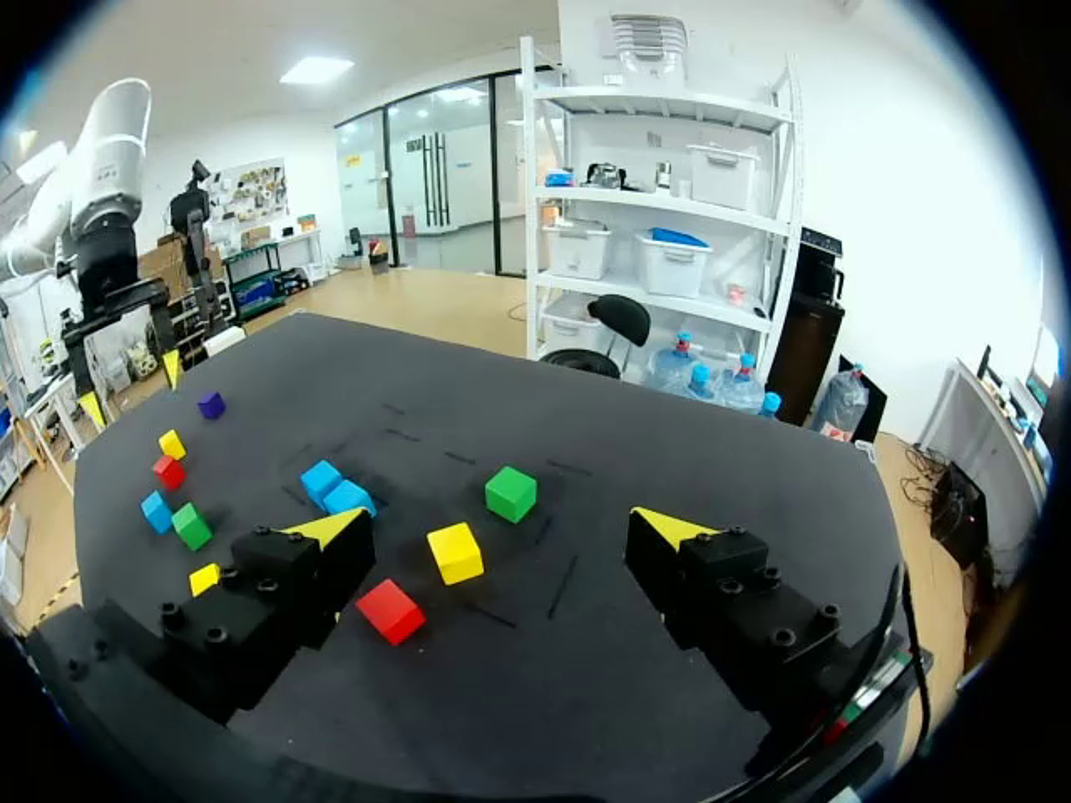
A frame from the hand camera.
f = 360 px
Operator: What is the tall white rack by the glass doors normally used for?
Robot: It is normally used for storing containers and other items.
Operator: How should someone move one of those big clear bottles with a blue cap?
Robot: Check that the cap is secure, then lift it with both hands and keep it steady.
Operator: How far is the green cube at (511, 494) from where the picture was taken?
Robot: Roughly 10.4 inches
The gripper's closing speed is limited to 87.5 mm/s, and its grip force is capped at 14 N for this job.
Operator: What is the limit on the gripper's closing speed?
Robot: The gripper's closing speed is limited to 87.5 mm/s.
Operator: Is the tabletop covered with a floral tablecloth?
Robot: No, it isn't.
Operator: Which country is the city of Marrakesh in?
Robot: Morocco
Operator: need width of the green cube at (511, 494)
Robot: Roughly 1.7 inches
